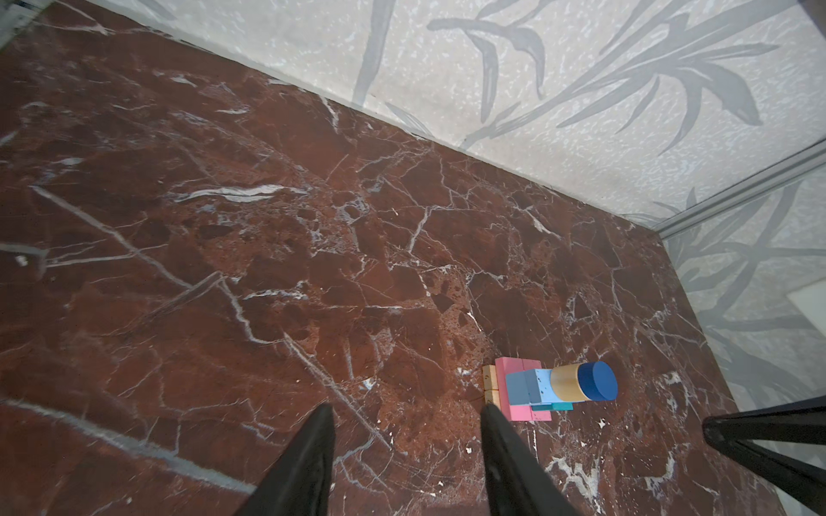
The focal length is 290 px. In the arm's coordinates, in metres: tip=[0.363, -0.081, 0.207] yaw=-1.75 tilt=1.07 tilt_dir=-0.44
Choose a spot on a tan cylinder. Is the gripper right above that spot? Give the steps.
Tan cylinder: pixel (563, 375)
Going straight down, the gripper lands at: (310, 437)
Gap right in the image ≈ 0.210 m
Gap up in the image ≈ 0.046 m
Image right, in the arm's axes = (cos(yaw), sin(yaw)) = (cos(-1.75), sin(-1.75)) = (-0.178, -0.984)
Image up, in the arm's axes = (-sin(yaw), cos(yaw)) = (0.984, -0.178)
Move = gap right × image right + gap up × image up = 0.210 × (-0.178, -0.984) + 0.046 × (0.984, -0.178) = (0.008, -0.215) m
Target = tip + move = (0.363, -0.081) + (0.008, -0.215) = (0.371, -0.296) m
Length of the move = √(0.008² + (-0.215)²) = 0.215 m
Lined up (within 0.02 m)? 0.215 ≥ 0.02, so no
